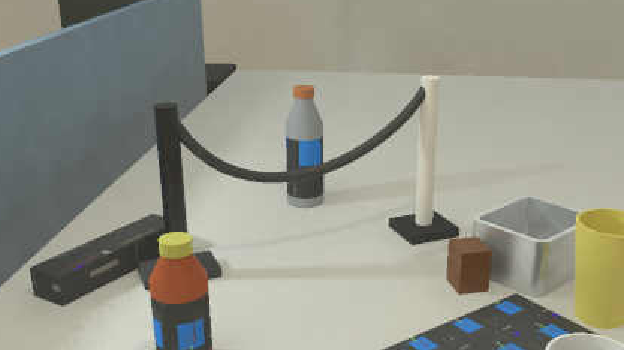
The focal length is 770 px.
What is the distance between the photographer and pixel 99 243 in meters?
0.930

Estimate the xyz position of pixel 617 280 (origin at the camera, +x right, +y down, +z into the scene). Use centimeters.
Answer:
(31.3, 10.8, 76.1)

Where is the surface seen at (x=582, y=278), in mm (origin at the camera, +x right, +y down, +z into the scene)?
(285, 110, 784)

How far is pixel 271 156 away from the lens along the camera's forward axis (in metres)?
1.364

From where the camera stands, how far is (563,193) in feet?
3.849

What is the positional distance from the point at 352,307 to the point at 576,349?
280mm

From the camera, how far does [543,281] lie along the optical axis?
0.850 metres

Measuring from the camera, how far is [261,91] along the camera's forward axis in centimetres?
183.2

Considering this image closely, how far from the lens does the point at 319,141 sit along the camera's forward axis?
1.104 meters

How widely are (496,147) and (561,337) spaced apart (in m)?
0.817

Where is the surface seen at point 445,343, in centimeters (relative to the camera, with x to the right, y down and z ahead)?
(13.3, 16.8, 75.0)

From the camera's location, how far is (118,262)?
91.7 cm

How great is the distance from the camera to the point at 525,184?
1.214m

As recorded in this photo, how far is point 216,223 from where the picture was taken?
1076 millimetres
